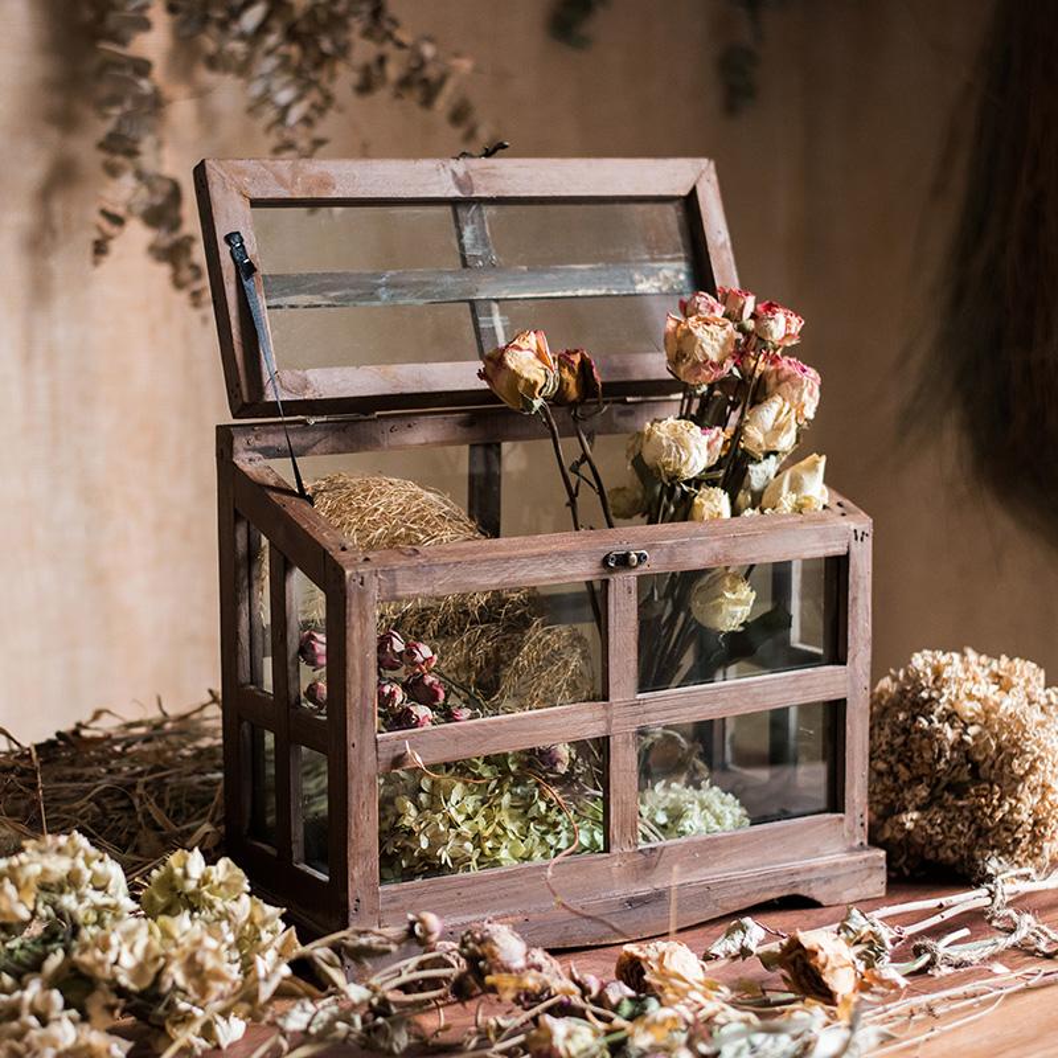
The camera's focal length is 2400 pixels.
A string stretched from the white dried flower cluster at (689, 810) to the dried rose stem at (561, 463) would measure 0.21 meters.
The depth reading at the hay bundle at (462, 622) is 1.31 meters.
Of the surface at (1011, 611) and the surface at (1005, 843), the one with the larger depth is the surface at (1011, 611).
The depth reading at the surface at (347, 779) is 1.24 meters.
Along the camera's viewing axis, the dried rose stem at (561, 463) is 1.37 meters out.
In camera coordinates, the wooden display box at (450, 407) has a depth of 1.41 meters.
